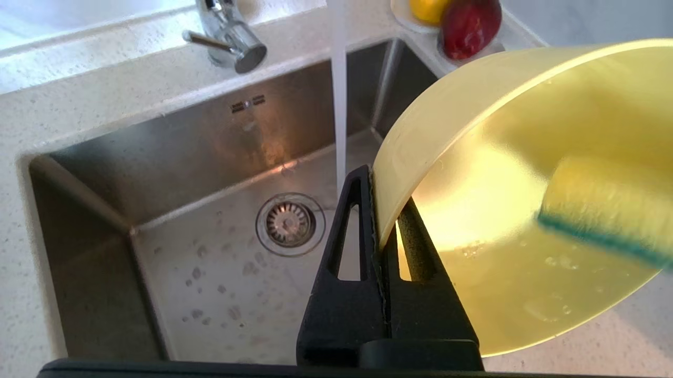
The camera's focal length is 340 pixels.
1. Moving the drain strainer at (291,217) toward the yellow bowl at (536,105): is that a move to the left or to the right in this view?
Right
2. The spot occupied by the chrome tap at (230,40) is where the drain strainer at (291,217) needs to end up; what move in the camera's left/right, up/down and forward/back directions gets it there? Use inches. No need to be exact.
2 inches to the left / 9 inches up / 8 inches back
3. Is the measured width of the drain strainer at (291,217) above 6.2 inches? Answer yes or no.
No
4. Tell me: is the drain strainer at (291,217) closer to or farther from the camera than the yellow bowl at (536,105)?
Farther
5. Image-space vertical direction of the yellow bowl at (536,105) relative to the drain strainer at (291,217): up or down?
Up
